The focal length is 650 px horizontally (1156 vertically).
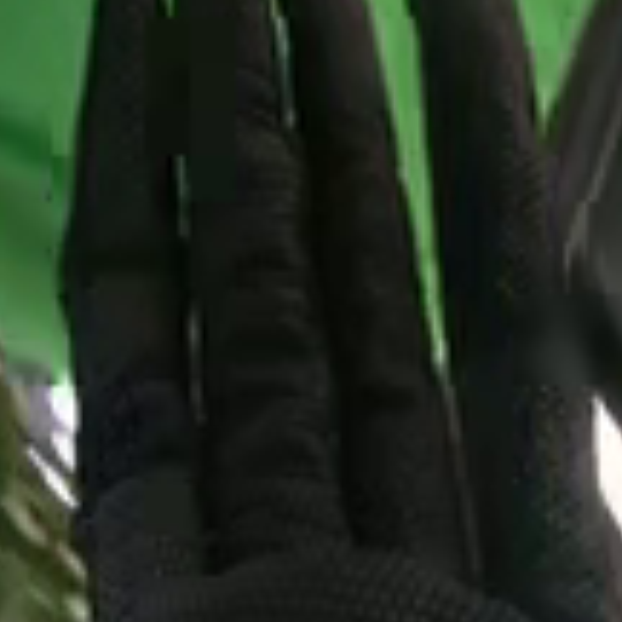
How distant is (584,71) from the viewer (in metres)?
2.630

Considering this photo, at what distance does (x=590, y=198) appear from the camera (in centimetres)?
248.2

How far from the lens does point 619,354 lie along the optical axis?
223.1 centimetres

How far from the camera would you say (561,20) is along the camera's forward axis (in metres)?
1.381

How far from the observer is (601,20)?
2605 mm

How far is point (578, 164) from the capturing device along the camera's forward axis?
2.560 metres
